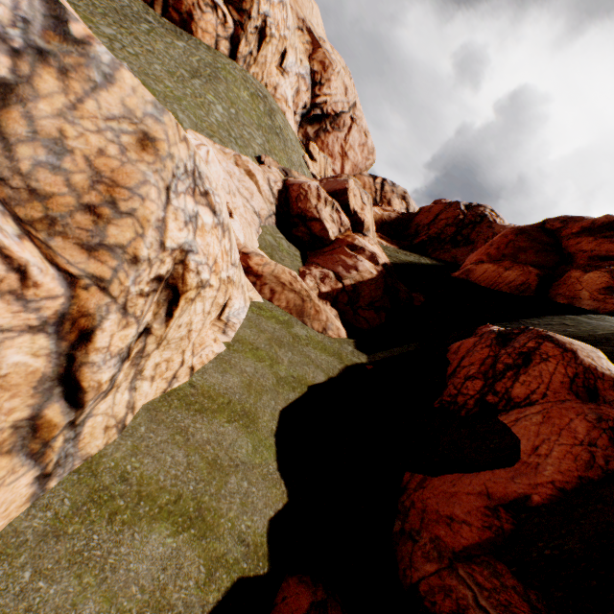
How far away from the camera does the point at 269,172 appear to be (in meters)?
25.3

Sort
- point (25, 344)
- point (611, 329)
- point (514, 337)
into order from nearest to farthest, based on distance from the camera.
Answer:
point (25, 344)
point (514, 337)
point (611, 329)

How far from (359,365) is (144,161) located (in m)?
12.5

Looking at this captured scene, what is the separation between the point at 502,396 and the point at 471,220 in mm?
39119

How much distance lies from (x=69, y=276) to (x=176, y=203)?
2.62 m

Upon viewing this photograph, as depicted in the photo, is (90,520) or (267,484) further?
(267,484)

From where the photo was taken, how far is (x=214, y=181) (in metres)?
8.05

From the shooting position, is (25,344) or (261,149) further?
(261,149)

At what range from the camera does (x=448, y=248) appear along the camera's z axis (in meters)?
42.4

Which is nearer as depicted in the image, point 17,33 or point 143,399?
point 17,33

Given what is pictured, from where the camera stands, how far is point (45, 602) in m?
4.92

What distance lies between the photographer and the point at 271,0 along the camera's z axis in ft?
127

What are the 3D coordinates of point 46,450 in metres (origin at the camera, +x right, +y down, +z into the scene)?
(-4.79, 2.64, 5.65)

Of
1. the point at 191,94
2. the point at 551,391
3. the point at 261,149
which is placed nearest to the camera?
the point at 551,391

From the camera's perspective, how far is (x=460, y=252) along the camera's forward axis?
41.4 meters

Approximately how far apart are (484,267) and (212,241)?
24.7 metres

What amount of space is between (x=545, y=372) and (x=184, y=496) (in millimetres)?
11805

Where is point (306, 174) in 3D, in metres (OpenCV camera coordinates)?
(-0.07, -18.91, 43.69)

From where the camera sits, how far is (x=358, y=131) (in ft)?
224

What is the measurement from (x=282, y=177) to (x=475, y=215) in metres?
31.1

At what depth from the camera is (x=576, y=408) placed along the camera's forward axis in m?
9.38

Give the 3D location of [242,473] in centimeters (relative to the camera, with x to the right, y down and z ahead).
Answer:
(-174, 448, 827)

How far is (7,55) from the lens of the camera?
15.4 feet
